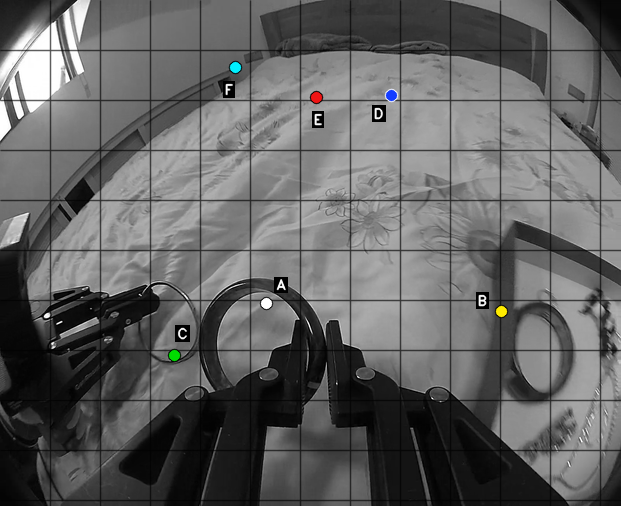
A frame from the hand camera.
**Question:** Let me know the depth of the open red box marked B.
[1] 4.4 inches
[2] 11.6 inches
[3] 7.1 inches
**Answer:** [1] 4.4 inches

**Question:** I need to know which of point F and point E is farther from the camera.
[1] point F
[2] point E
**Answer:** [1] point F

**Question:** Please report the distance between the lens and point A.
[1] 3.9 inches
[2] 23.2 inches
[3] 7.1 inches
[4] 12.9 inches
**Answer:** [3] 7.1 inches

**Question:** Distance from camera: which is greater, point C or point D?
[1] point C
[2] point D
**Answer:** [2] point D

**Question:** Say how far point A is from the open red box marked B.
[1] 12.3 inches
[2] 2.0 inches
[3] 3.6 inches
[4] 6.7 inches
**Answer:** [4] 6.7 inches

